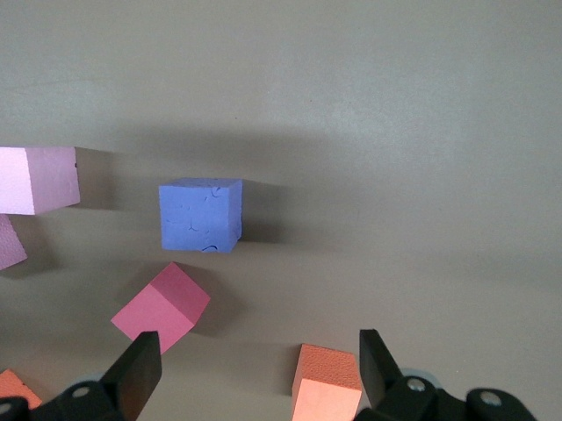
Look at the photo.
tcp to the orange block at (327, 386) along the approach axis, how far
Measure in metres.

Around 0.149 m

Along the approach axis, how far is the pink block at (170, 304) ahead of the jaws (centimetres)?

Around 15.1 cm

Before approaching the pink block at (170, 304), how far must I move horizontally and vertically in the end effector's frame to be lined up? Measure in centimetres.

9.3 cm to the left, then 4.5 cm down

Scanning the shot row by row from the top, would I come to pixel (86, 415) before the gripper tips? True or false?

False

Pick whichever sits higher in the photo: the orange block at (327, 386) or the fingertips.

The fingertips

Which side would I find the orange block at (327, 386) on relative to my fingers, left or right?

Right

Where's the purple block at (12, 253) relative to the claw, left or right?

Left

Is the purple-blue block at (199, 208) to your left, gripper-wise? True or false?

True

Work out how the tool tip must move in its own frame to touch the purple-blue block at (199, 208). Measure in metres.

0.060 m to the left, then 0.047 m up, then 0.139 m forward

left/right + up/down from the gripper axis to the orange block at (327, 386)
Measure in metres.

0.055 m to the right, then 0.127 m down

